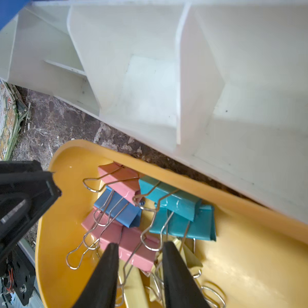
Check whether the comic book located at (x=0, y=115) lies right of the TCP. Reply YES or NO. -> NO
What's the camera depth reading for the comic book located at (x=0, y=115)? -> 15 inches
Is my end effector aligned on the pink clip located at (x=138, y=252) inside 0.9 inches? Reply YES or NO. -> NO
